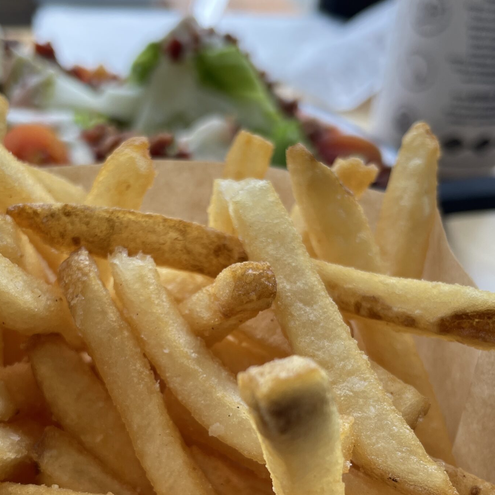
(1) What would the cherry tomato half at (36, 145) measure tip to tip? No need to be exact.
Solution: 2 centimetres.
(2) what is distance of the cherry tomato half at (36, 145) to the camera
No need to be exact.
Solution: 36 centimetres.
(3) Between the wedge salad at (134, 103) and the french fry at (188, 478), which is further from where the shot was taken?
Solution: The wedge salad.
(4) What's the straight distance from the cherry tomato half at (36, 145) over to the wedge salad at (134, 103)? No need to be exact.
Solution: 6 centimetres.
